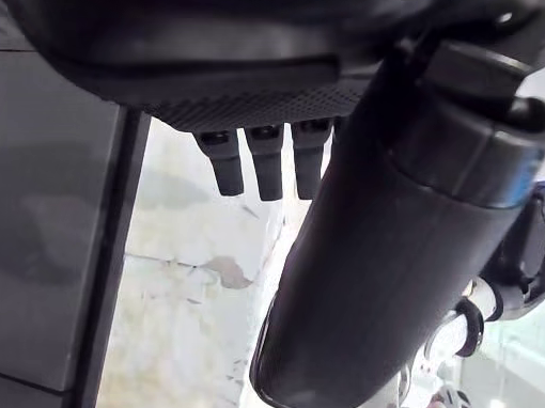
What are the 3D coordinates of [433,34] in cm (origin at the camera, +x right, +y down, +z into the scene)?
(2.2, -2.3, 4.4)

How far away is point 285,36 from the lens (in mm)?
47

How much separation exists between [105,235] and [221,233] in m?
0.126

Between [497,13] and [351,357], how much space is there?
0.210ft

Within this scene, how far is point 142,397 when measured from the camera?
1.026 ft

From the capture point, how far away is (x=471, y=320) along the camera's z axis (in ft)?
1.018

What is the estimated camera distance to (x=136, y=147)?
0.360 metres

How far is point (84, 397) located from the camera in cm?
32.7

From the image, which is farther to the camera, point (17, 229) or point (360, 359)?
point (17, 229)

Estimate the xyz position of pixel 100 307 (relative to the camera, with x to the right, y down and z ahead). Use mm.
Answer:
(-174, 105, 339)

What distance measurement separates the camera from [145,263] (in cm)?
33.5

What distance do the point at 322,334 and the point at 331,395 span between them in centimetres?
2.2

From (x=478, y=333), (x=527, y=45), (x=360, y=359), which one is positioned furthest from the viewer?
(x=478, y=333)

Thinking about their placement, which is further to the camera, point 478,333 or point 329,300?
point 478,333

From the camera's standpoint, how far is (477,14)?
0.041 metres

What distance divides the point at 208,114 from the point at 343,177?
4.4cm

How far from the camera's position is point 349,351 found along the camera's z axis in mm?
65

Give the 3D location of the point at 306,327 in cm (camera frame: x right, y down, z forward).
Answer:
(0.7, 2.6, 6.5)

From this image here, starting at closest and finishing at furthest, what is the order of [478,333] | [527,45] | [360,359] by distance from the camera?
[527,45] < [360,359] < [478,333]

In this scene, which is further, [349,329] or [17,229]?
[17,229]

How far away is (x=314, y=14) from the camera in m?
0.043

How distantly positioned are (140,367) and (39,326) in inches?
4.83

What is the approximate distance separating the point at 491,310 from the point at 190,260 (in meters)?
0.326
